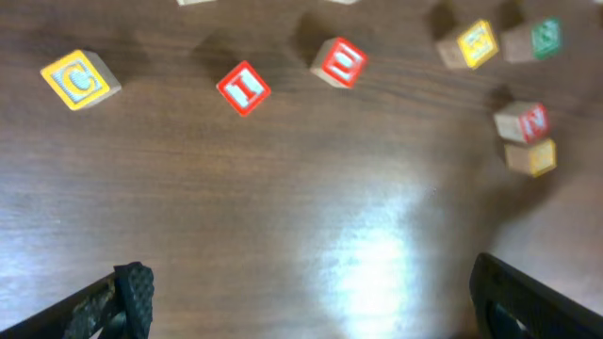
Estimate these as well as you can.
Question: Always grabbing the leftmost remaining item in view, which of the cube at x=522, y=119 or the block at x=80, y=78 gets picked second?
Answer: the cube

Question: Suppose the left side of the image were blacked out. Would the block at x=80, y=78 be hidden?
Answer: yes

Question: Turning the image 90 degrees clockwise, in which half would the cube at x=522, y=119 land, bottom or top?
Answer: bottom

